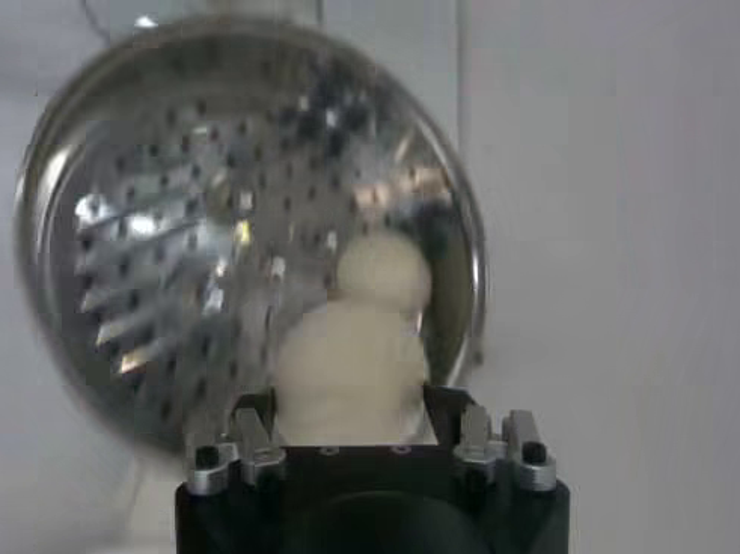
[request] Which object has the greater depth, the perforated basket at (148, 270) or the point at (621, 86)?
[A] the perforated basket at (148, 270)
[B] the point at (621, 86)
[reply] [B] the point at (621, 86)
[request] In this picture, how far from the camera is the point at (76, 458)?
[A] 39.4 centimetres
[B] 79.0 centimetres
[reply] [A] 39.4 centimetres
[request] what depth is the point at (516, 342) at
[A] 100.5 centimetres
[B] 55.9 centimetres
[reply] [B] 55.9 centimetres
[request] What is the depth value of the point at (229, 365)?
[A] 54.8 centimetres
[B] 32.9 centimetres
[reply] [B] 32.9 centimetres
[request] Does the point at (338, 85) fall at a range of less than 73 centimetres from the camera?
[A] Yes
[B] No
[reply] [A] Yes
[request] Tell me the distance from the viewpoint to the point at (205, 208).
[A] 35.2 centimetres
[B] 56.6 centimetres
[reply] [A] 35.2 centimetres
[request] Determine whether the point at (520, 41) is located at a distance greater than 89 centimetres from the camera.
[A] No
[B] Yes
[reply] [A] No
